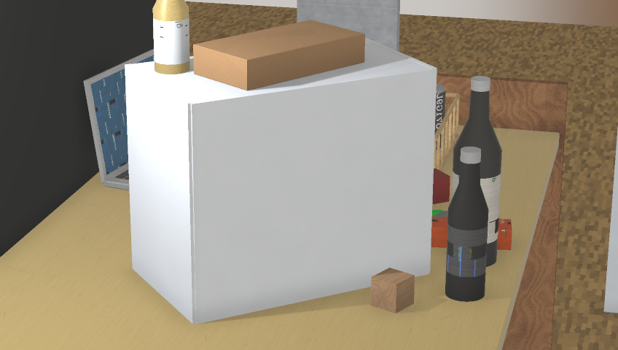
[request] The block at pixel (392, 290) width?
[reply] About 0.2 ft.
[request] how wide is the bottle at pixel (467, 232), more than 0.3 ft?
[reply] no
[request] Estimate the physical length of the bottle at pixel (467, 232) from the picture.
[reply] It comes to about 0.8 ft.
